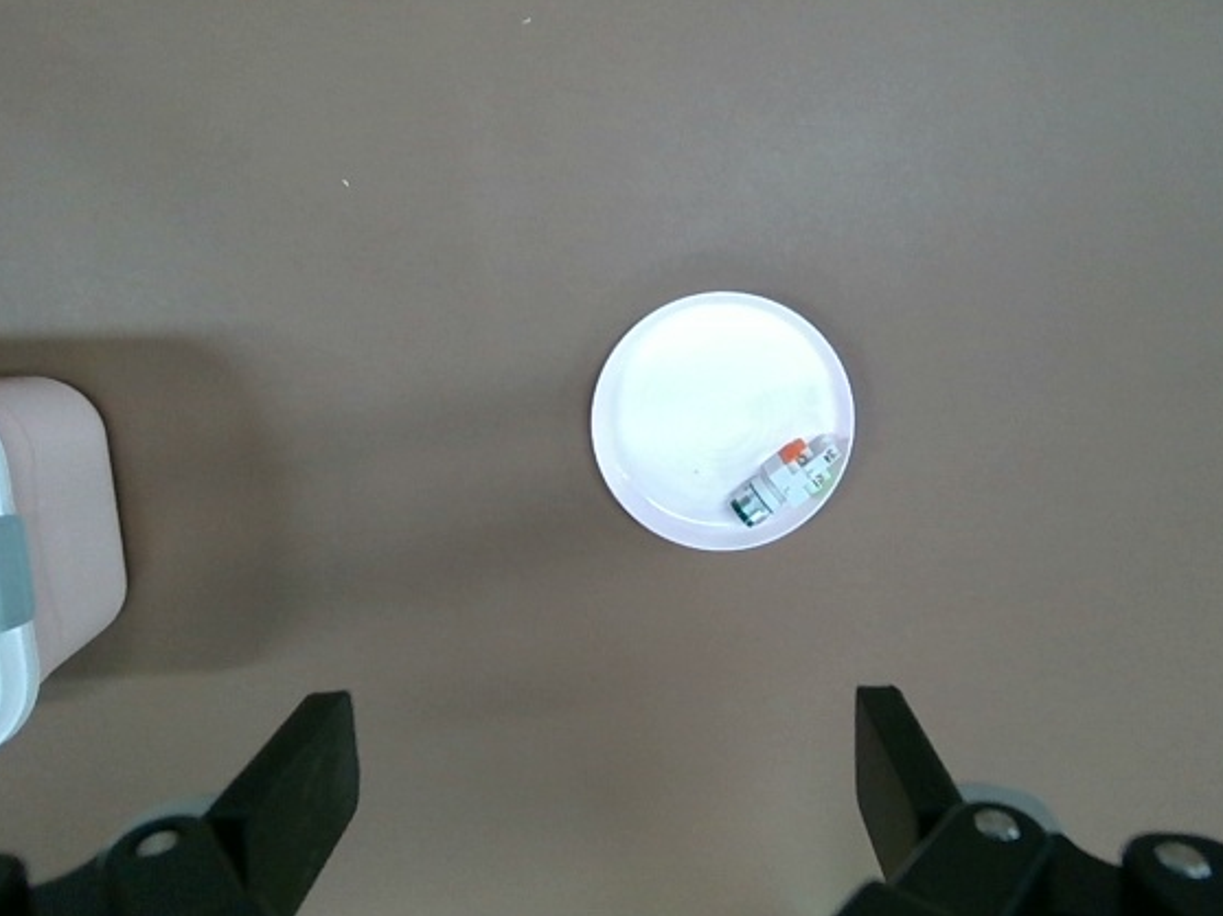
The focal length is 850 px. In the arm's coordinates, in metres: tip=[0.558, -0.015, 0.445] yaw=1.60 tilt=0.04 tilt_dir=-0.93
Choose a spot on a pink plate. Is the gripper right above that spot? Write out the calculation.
Pink plate: pixel (693, 395)
Going straight down, the gripper lands at: (661, 392)
Offset right in the image ≈ 0.023 m
Offset up in the image ≈ -0.002 m
Image right, in the arm's axes = (cos(yaw), sin(yaw)) = (cos(1.60), sin(1.60)) = (-0.029, 1.000)
Image up, in the arm's axes = (-sin(yaw), cos(yaw)) = (-1.000, -0.029)
Move = offset right × image right + offset up × image up = 0.023 × (-0.029, 1.000) + (-0.002) × (-1.000, -0.029) = (0.001, 0.023) m
Goal = tip + move = (0.558, -0.015) + (0.001, 0.023) = (0.559, 0.008) m
Distance to move = √(0.001² + 0.023²) = 0.023 m
Lined up (within 0.02 m)? 0.023 ≥ 0.02, so no
